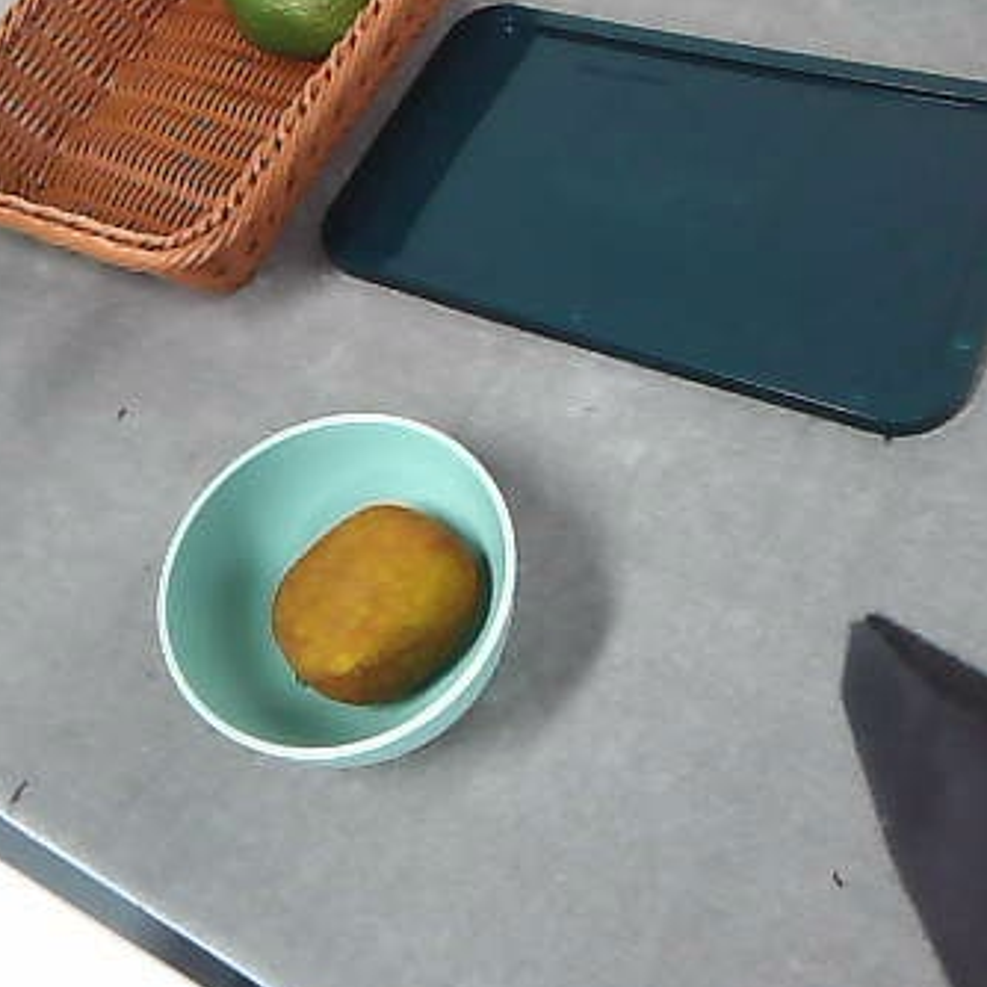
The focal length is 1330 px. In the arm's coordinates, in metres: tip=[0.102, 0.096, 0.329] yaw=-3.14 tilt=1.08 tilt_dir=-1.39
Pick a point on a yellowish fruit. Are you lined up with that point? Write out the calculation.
Yellowish fruit: at (382, 604)
Where the gripper would land if lowered vertically: below the image
Gap right in the image ≈ -0.078 m
Gap up in the image ≈ 0.152 m
Image right, in the arm's axes = (cos(yaw), sin(yaw)) = (cos(-3.14), sin(-3.14)) = (-1.000, -0.002)
Image up, in the arm's axes = (-sin(yaw), cos(yaw)) = (0.002, -1.000)
Move = gap right × image right + gap up × image up = -0.078 × (-1.000, -0.002) + 0.152 × (0.002, -1.000) = (0.078, -0.152) m
Goal = tip + move = (0.102, 0.096) + (0.078, -0.152) = (0.180, -0.056) m
Distance to move = √(0.078² + (-0.152)²) = 0.171 m
Lined up (within 0.02 m)? 0.171 ≥ 0.02, so no
